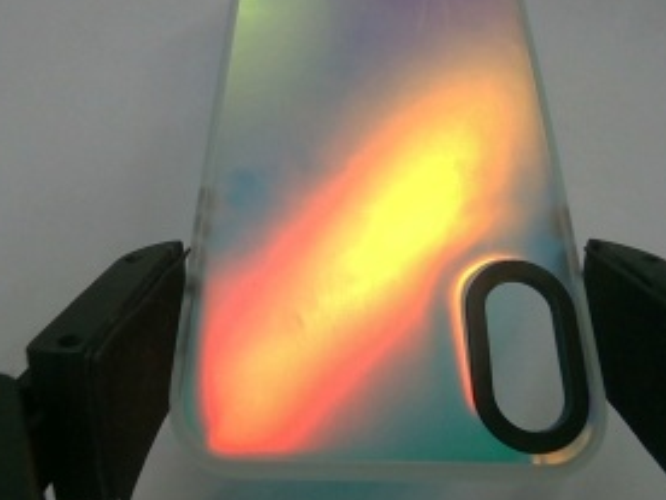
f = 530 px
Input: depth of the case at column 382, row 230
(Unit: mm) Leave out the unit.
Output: 91
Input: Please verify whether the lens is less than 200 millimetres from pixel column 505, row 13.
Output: Yes.
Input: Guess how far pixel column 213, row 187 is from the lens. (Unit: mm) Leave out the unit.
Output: 93
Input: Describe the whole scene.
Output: A translucent phone case with an iridescent sheen lies on a plain, pale grey surface, with a bright yellow, orange and pink streak running diagonally across it. An oval camera opening with a black rim is near its lower right corner. Two black gripper fingers are on either side of the case.
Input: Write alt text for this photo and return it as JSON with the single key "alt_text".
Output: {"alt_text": "Iridescent translucent phone case with a black-rimmed oval camera opening, between two black gripper fingers on a plain grey surface"}
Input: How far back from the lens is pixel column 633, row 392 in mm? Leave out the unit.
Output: 83
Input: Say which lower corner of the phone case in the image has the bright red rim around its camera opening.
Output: Lower right, but the rim is black.
